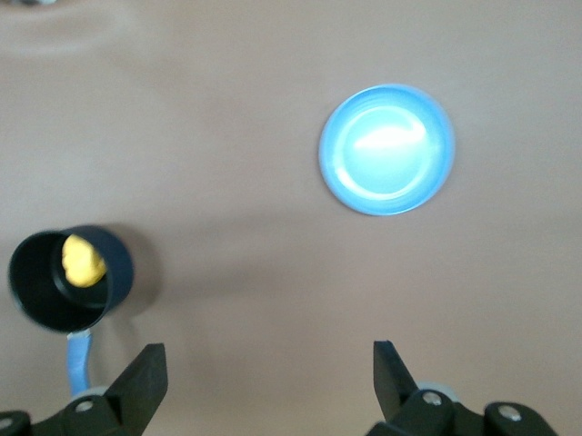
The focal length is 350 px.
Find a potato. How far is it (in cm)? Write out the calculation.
Position in the image: (83, 260)
Opposite edges: (64, 242), (95, 283)
Size in the image = √((95 − 64)² + (283 − 242)²) = 51 px
Real size ≈ 8.4 cm
Distance from the camera = focal length × real size ÷ size in the image = 350 × 8.4 ÷ 51 = 57.6 cm
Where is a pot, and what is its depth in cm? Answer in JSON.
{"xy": [36, 301], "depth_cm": 59.3}
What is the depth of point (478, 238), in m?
0.56
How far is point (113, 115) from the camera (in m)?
0.59
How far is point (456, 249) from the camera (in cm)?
57.0
